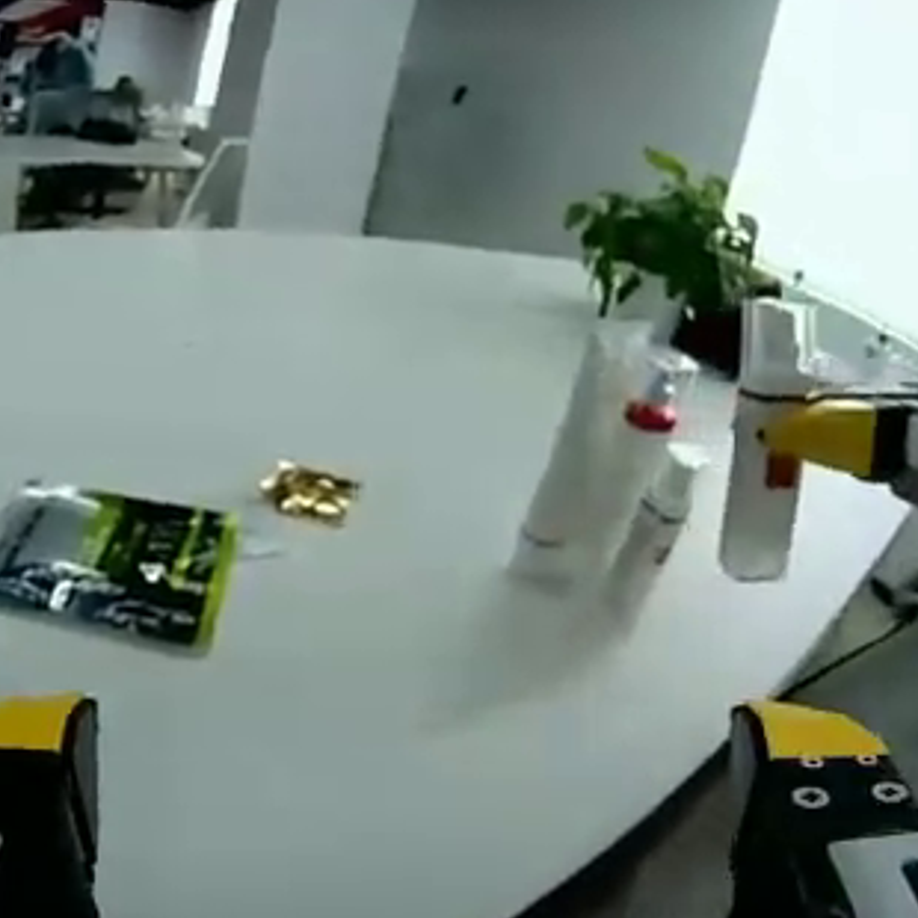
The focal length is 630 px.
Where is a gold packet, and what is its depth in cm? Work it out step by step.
Location: (300, 490)
Endpoints: (261, 482), (347, 503)
Size in the image = √((347 - 261)² + (503 - 482)²) = 89 px
Physical size ≈ 6.7 cm
Distance from the camera = focal length · physical size / size in the image = 630 · 6.7 / 89 = 47.4 cm
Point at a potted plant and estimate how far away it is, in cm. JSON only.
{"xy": [676, 235], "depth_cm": 98.8}
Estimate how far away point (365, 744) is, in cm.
27.9
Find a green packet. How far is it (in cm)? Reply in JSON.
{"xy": [84, 555], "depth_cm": 33.7}
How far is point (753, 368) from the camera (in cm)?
23.1
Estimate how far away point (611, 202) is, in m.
1.059
